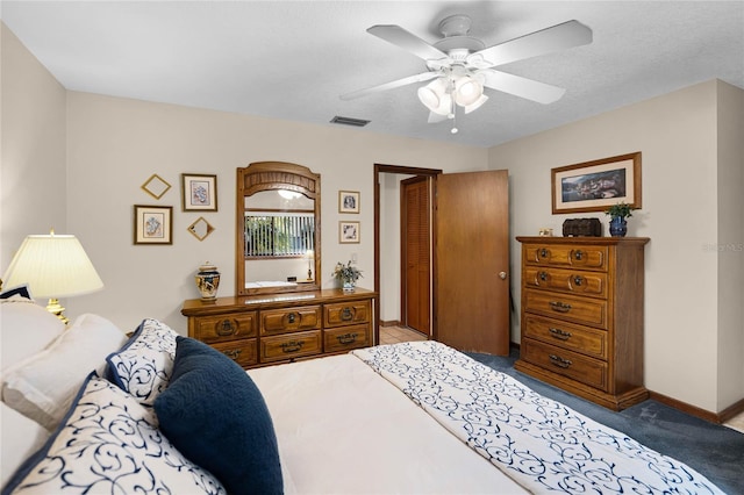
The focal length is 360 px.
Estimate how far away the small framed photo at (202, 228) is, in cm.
321.7
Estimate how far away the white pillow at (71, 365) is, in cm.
87.2
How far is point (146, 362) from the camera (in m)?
1.09
